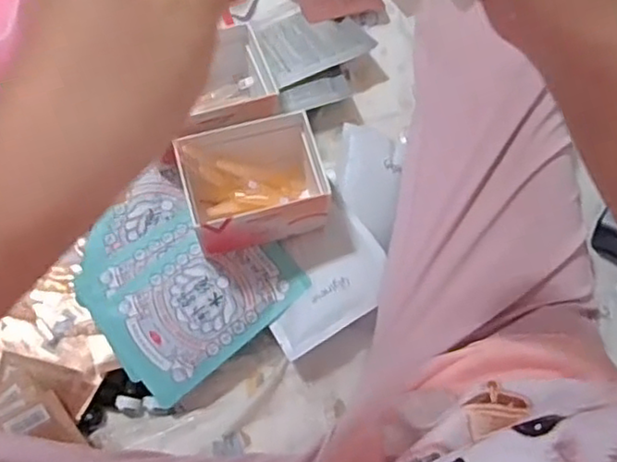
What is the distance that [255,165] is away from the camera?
1.922 ft

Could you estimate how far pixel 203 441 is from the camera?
56.4 centimetres

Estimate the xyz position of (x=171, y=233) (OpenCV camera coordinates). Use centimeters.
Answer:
(-12.6, 0.2, 59.9)

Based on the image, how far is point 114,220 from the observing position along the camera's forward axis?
0.60 meters

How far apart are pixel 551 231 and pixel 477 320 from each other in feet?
0.33

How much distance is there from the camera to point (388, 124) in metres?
0.69

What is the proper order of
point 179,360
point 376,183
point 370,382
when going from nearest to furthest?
1. point 370,382
2. point 179,360
3. point 376,183

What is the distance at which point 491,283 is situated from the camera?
1.662ft

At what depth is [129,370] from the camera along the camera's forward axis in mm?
570

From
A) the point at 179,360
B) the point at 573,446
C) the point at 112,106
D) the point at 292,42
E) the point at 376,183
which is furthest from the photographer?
the point at 292,42

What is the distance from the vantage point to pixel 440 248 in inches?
21.10

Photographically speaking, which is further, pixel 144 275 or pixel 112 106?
pixel 144 275

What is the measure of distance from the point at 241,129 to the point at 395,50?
0.26 m

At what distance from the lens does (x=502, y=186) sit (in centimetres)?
53.1

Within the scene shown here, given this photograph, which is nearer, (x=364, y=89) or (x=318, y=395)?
(x=318, y=395)

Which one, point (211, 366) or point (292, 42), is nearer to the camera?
point (211, 366)

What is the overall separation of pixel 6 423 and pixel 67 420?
48 millimetres

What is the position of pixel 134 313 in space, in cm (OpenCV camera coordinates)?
(-15.4, 7.3, 57.6)

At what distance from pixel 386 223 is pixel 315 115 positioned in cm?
15.6

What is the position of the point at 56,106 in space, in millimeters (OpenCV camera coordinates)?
(-62, -31, 161)

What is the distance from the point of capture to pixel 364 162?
62.8cm

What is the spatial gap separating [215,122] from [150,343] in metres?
0.20
